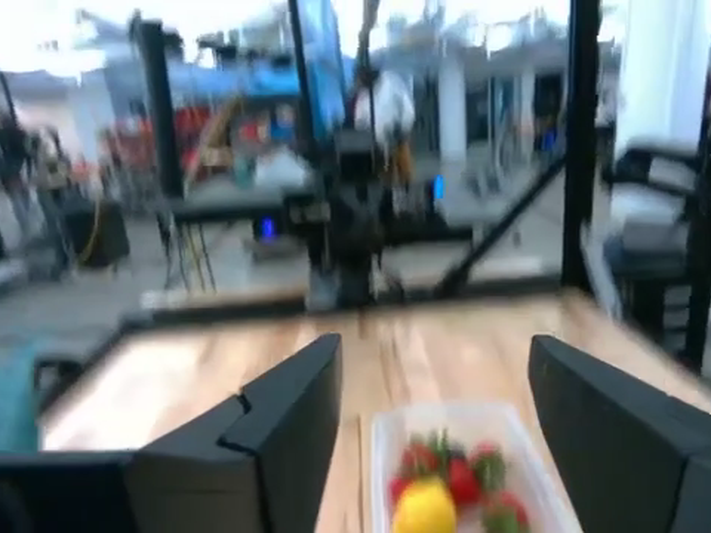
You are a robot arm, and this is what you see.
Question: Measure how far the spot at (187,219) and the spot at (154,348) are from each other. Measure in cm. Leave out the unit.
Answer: 48

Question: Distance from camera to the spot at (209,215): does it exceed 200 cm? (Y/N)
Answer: N.

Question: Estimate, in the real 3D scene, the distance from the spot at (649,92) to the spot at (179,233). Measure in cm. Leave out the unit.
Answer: 285

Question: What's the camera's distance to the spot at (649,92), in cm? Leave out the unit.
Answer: 275

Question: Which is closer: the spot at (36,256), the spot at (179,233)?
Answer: spot at (179,233)

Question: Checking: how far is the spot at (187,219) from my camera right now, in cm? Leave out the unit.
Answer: 115

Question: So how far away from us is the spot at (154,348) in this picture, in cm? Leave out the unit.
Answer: 73

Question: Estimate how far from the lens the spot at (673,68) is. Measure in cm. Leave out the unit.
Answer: 262

